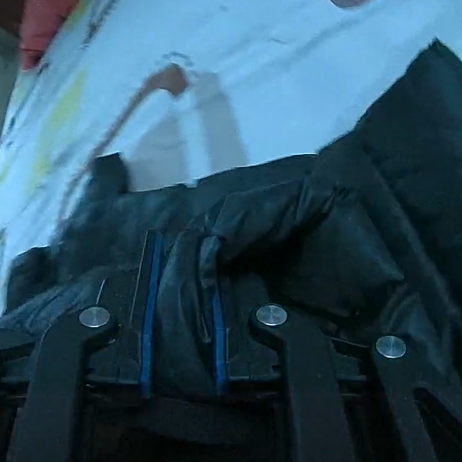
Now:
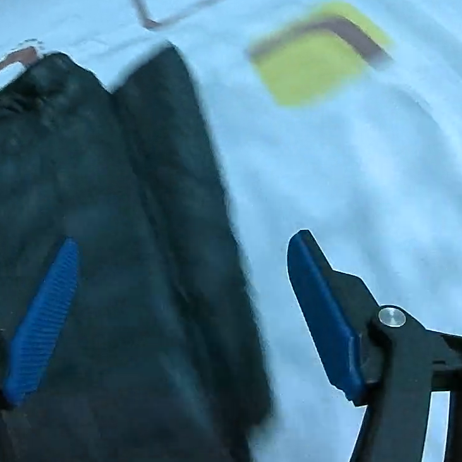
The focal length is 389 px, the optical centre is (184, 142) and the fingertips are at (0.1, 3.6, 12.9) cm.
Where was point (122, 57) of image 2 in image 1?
[323, 62]
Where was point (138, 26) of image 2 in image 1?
[326, 5]
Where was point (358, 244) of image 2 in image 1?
out of view
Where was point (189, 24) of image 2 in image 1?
out of view
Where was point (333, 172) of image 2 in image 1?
out of view
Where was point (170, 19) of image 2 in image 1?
out of view
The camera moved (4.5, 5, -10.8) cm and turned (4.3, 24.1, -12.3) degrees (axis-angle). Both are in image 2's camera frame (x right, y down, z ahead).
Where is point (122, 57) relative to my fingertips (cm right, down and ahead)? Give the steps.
Match in image 1: (323, 62)
Lens distortion: noticeable, but triangulation still works here
Corrected for the turn = (323, 62) rotated by (-4.3, -24.1, 12.3) degrees = (164, 108)
Shift in y = 108 - 57 = 51 px
Pixels from centre = 108 - 142 = -34 px
Depth = (focal length · move down - pixels from centre · move ahead) / shift = (389 · 5 - (-34) · (-10.8)) / 51 = (1945 - 367.2) / 51 = 1577.8 / 51 = 30.9 cm
Right of the camera ≈ -5.0 cm
Down from the camera ≈ -6.9 cm
Offset = (right, down, depth) - fingertips = (-5.0, -6.9, 30.9) - (0.1, 3.6, 12.9) = (-5.1, -10.5, 18.0) cm
If I closed now, would that point be between the fingertips? no
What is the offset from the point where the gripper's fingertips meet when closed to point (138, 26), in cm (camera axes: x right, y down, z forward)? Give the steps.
Match in image 1: (326, 5)
Lens distortion: too large to triangulate
Estimated depth ≈ 32.9 cm
Right of the camera ≈ -4.0 cm
Down from the camera ≈ -10.1 cm
Offset = (right, down, depth) - fingertips = (-4.0, -10.1, 32.9) - (0.1, 3.6, 12.9) = (-4.1, -13.7, 20.0) cm
If I closed now, would that point be between the fingertips? no
